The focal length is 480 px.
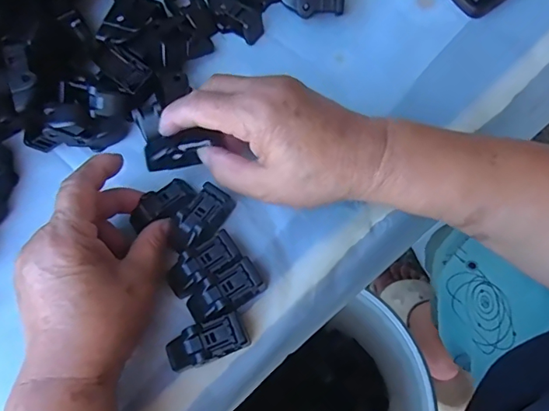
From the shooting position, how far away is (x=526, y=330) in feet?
1.132

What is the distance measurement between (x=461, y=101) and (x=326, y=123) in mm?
136

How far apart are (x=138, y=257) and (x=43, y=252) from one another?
0.172ft

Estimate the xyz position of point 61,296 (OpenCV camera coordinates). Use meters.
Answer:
(-0.111, 0.047, 0.254)

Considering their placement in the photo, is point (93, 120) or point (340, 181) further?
point (93, 120)

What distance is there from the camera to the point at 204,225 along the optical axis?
1.033ft

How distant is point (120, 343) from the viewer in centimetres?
26.2

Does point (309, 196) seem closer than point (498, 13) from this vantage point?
Yes

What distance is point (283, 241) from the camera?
32.3cm

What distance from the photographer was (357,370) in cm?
68.8

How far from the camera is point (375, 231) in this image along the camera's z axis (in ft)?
1.065

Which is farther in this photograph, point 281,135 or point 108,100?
point 108,100

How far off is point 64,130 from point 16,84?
0.047m

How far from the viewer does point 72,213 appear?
27.0 cm

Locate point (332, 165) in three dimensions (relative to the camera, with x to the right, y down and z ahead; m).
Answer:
(0.033, -0.022, 0.273)

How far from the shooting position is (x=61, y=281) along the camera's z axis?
256 millimetres

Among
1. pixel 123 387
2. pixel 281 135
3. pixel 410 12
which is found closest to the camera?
pixel 281 135

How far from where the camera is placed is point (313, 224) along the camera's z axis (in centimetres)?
32.4

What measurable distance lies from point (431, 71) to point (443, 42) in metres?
0.028

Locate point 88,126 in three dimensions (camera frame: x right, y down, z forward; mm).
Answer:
(-130, -55, 344)

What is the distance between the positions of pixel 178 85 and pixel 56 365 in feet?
0.664

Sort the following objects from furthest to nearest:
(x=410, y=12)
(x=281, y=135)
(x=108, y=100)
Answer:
(x=410, y=12) → (x=108, y=100) → (x=281, y=135)

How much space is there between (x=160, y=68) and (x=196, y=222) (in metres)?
0.119
